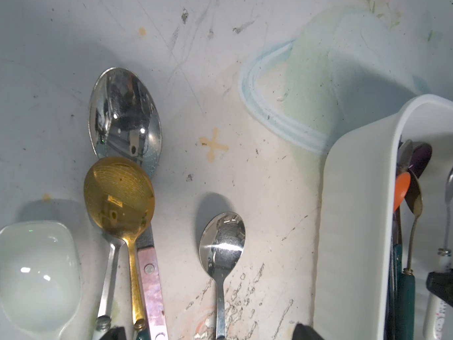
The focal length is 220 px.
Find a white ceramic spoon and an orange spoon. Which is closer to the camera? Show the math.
White ceramic spoon: pixel (36, 258), depth ≈ 11.8 cm
Orange spoon: pixel (402, 182), depth ≈ 20.3 cm
Comparison: 11.8 < 20.3
Closer: white ceramic spoon
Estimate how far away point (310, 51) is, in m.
0.199
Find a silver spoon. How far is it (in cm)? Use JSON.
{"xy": [221, 244], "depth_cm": 15.1}
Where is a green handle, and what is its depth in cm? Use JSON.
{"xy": [404, 318], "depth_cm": 22.5}
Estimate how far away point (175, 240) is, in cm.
16.1
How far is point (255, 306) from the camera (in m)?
0.189
